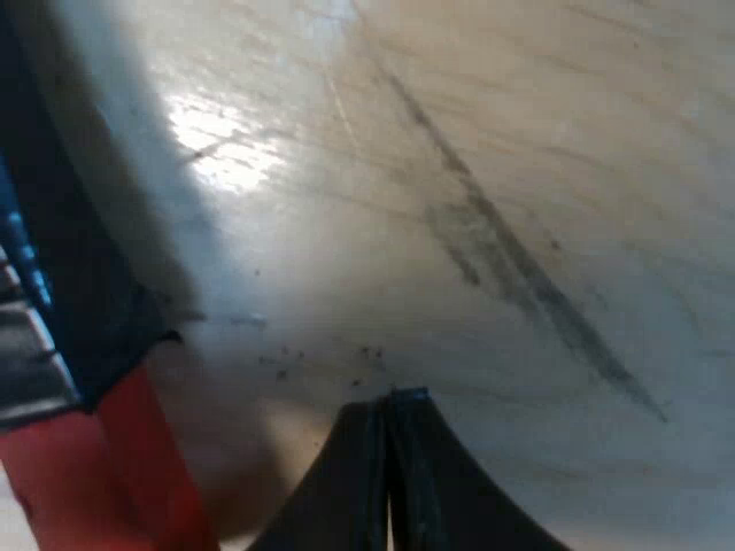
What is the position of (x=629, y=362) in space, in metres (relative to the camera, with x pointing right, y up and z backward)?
(0.039, -0.011, -0.109)

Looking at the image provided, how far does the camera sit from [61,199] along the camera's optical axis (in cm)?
9.4

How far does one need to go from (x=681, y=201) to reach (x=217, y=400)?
7.7 cm

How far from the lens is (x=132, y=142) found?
0.103 m

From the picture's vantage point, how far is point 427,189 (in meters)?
0.101

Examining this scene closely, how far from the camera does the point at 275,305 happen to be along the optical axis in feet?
0.363

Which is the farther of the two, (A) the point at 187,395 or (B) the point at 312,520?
(A) the point at 187,395

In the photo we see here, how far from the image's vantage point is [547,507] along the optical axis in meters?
0.121

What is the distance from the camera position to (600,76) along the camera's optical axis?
3.60 inches

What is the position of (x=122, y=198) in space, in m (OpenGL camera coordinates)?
(-0.039, 0.014, -0.107)

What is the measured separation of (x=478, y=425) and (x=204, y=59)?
70mm

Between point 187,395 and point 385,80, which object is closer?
point 385,80

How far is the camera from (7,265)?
0.087 meters

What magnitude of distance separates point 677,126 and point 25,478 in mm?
100

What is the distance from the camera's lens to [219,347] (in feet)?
0.367

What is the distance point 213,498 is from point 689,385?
82mm

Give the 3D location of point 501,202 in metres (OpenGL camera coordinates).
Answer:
(0.018, 0.012, -0.100)

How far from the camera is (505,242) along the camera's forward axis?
0.103 m

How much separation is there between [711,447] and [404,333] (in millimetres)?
53

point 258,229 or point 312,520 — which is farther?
point 258,229

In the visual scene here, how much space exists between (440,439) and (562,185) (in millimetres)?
39
